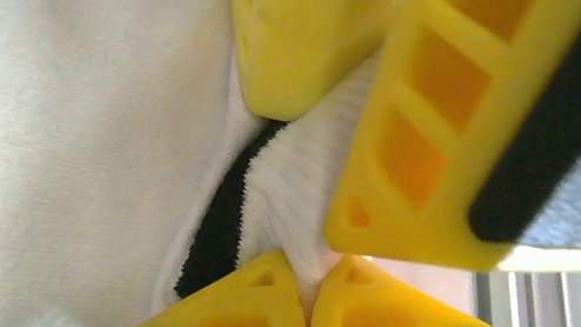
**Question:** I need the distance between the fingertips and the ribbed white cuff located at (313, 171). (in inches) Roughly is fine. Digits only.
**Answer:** 1

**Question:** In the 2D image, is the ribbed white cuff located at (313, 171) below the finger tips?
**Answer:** no

